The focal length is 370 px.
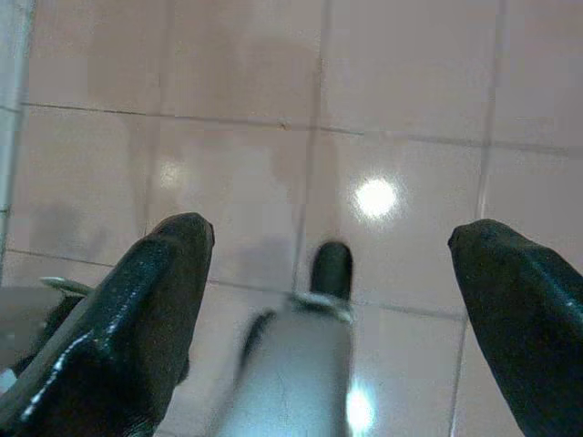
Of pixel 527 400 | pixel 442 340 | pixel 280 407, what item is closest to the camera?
pixel 527 400

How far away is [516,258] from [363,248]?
1.860 ft

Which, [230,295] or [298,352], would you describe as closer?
[298,352]

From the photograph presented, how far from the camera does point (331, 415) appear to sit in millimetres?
159

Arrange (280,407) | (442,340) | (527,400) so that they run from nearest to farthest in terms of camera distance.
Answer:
(527,400), (280,407), (442,340)

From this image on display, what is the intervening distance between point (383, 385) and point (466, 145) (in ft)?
1.41

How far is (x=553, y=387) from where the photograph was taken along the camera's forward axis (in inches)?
2.46

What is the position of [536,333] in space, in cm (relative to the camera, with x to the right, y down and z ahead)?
(4.4, 2.2, 6.6)

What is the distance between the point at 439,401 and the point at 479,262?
25.10 inches

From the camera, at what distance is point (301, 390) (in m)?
0.17

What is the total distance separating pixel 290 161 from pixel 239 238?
16.4 centimetres

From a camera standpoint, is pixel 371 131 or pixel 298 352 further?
pixel 371 131

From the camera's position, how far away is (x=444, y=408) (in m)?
0.61

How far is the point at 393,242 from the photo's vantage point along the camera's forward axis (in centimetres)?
62.7

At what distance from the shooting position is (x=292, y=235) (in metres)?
0.65

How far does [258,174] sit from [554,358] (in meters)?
0.61

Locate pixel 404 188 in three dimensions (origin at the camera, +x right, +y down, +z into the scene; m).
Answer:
(0.191, -0.043, 0.629)

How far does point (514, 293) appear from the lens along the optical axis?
2.85 inches

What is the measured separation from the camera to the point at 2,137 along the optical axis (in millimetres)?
699

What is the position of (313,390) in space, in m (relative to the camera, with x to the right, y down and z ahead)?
(0.010, 0.081, 0.170)

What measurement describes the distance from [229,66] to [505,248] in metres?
0.67

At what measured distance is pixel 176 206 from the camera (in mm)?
667
